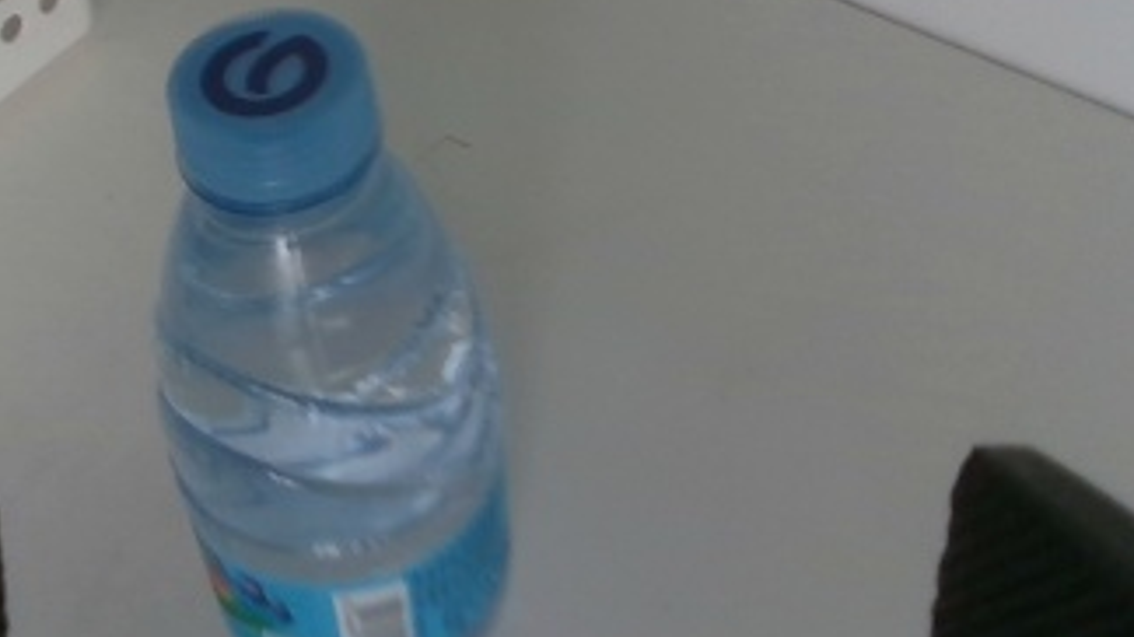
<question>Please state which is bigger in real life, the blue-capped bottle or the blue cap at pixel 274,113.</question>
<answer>The blue-capped bottle.</answer>
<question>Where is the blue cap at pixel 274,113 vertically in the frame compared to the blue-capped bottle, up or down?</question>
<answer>Up.</answer>
